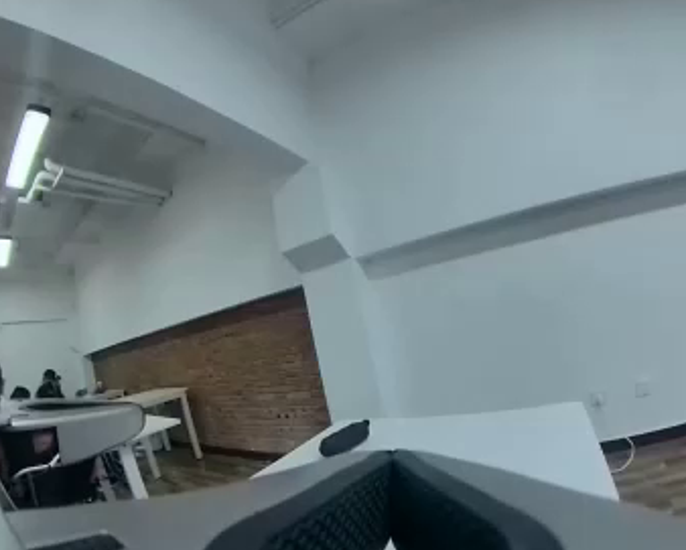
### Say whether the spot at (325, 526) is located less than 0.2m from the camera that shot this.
Yes

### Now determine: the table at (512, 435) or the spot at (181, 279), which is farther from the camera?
The spot at (181, 279)

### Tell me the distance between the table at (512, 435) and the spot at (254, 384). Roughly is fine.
2.1m

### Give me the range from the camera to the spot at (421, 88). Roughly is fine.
1.5m

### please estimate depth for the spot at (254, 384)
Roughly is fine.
2.3m

